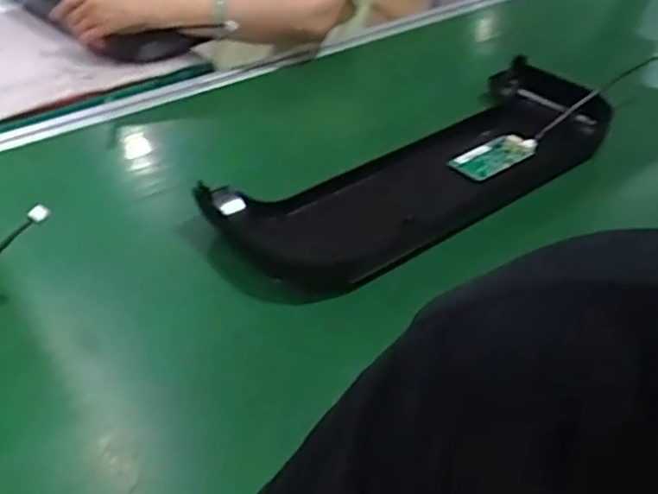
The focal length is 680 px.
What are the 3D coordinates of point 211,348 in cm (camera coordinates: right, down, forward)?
(-10.8, 9.4, 63.2)

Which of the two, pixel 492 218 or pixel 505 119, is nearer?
pixel 492 218

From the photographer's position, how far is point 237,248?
2.140 feet

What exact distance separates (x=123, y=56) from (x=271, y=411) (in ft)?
2.00

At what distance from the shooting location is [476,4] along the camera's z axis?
1.22 metres

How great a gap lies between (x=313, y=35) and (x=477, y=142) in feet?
1.14

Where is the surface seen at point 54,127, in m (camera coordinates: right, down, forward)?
(-0.345, -0.150, 0.858)

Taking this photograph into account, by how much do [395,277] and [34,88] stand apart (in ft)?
1.94

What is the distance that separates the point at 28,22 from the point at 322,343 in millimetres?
852

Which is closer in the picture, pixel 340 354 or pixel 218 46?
pixel 340 354

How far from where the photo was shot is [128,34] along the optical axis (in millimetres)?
968

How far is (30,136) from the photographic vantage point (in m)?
0.84

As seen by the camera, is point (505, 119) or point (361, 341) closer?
point (361, 341)

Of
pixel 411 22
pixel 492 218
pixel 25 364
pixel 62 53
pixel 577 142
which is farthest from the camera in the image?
pixel 411 22

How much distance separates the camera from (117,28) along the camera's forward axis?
0.95 metres

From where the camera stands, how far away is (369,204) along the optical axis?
2.422 ft

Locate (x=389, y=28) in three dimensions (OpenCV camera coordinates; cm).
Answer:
(10.0, -36.3, 113.4)

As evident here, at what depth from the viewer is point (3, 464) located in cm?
55.8

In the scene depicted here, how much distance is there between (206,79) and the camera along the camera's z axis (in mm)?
981

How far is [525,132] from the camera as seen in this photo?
0.82 metres

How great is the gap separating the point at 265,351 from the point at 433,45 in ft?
2.87

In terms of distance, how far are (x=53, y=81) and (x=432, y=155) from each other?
54.1 cm

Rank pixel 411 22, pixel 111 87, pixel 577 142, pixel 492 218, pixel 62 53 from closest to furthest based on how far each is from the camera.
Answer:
1. pixel 492 218
2. pixel 577 142
3. pixel 111 87
4. pixel 62 53
5. pixel 411 22
